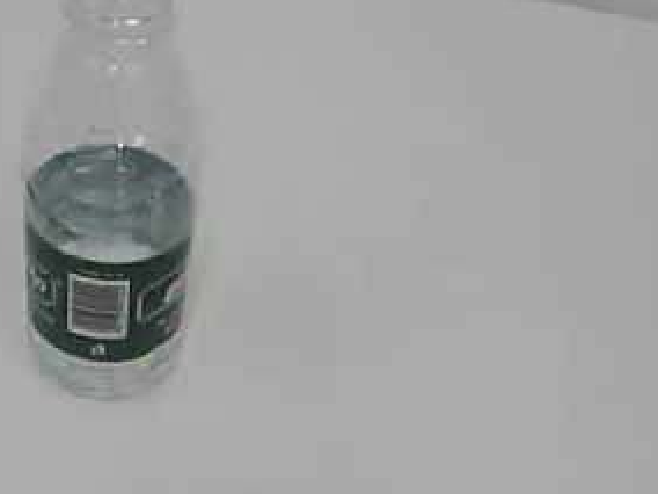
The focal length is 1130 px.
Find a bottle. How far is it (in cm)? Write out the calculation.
Position in the image: (114, 140)
Edge pixels: (24, 164), (198, 164)
Size in pixels = 198 - 24 = 174 px
Actual size: about 5.7 cm
Distance = focal length * actual size / size in pixels = 1130 * 5.7 / 174 = 37.0 cm
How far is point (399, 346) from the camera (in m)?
0.478
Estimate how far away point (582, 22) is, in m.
0.649
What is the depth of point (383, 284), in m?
0.500
